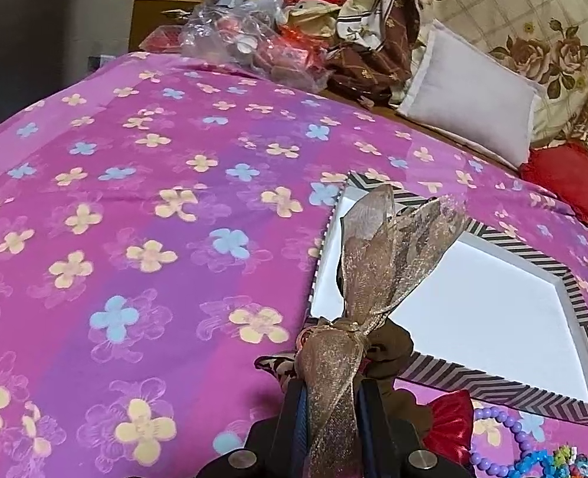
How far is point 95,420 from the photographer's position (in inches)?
7.04

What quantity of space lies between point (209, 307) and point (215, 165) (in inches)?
8.41

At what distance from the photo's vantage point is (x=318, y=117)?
633 mm

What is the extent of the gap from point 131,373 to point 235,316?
0.089 meters

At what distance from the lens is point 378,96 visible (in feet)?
2.926

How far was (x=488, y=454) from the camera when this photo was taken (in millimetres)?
208

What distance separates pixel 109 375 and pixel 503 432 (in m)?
0.301

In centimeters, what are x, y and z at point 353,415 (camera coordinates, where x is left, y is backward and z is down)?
(-1.7, -9.7, 5.2)

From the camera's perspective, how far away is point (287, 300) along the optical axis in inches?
11.38

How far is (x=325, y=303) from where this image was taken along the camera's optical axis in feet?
0.959

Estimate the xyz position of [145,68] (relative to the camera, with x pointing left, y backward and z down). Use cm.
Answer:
(29.0, -60.7, -33.6)

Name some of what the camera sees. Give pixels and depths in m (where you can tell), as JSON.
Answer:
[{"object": "chevron-rimmed white box", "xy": [512, 379]}, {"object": "red cushion", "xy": [583, 196], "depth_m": 0.693}, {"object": "golden mesh ribbon bow", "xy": [383, 249]}]

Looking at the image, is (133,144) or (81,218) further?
(133,144)

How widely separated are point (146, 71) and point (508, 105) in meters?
0.936

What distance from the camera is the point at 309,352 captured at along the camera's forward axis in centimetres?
11.3

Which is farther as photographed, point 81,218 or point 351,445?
point 81,218

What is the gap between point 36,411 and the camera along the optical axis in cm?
17.2

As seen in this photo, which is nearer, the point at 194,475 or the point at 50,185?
the point at 194,475
